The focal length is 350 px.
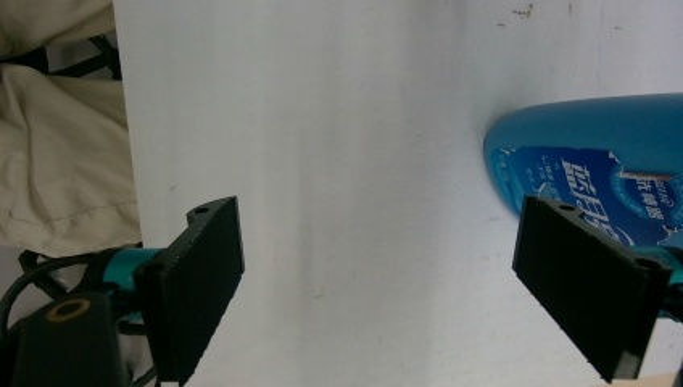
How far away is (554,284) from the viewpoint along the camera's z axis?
3.39 inches

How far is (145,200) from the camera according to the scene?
0.636ft

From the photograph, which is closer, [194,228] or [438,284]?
[194,228]

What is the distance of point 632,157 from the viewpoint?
0.135 meters

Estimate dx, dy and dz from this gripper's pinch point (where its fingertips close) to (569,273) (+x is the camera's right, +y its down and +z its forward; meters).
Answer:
(0.044, 0.010, -0.032)

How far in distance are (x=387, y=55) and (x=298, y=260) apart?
13.5 cm

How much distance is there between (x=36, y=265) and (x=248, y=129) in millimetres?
630

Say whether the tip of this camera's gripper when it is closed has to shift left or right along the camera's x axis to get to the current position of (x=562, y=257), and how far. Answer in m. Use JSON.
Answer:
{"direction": "right", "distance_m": 0.044}

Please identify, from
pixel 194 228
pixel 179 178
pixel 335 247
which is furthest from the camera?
pixel 335 247

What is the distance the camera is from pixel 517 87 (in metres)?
0.227

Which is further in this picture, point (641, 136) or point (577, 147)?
point (577, 147)

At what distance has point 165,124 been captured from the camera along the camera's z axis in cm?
19.2

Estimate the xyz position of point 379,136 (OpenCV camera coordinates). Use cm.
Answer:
(2.4, -3.5, 21.4)

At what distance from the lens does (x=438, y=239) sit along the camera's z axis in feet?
0.752

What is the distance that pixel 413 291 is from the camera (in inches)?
9.06

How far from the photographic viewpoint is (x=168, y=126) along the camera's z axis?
0.192 meters

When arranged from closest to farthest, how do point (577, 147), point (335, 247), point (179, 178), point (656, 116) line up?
point (656, 116)
point (577, 147)
point (179, 178)
point (335, 247)

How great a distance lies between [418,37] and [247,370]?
0.753 feet

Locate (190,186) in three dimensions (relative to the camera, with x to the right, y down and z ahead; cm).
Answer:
(-8.5, -0.5, 19.8)

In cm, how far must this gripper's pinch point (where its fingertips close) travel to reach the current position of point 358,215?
10.5

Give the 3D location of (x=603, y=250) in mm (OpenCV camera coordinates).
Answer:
(54, 12, 71)

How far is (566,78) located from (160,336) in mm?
271

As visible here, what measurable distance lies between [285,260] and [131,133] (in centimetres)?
11.2

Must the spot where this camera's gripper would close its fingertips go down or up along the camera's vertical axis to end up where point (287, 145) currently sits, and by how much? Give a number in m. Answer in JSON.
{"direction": "up", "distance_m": 0.037}

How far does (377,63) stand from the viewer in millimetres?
208

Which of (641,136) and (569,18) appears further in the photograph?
(569,18)

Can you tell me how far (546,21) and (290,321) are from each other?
0.253m
